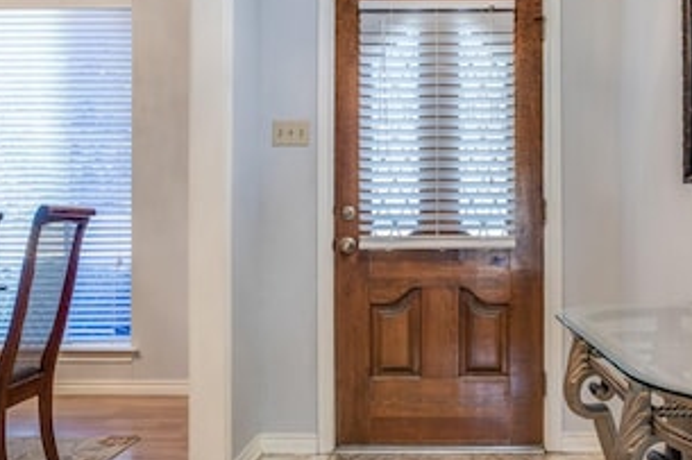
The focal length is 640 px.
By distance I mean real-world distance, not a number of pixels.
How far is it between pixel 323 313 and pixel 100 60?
2.10m

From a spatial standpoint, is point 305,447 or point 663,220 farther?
point 305,447

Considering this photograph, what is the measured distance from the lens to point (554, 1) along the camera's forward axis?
270 cm

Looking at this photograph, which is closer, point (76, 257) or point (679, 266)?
point (679, 266)

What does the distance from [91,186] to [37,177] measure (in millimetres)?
309

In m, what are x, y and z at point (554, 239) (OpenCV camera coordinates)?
(0.93, 0.04, 2.70)

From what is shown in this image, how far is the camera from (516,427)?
2.76 meters

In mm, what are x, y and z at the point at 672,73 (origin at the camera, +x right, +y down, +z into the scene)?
(1082, -520, 1954)

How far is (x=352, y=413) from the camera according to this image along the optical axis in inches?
113

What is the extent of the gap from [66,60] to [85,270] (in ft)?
3.91

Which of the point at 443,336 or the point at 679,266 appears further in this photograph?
the point at 443,336

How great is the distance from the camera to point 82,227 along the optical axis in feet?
8.86

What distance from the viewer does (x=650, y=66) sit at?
218 cm

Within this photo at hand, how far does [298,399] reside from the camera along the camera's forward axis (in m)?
2.89

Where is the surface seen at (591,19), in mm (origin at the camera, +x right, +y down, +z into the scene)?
(1091, -938, 2680)

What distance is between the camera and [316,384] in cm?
287

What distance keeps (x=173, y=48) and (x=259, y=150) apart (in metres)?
1.27

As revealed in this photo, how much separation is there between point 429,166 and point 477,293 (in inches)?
23.7

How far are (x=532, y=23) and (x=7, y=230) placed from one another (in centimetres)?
311

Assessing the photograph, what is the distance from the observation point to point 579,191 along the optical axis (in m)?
2.69

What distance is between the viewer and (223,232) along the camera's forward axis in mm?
2498
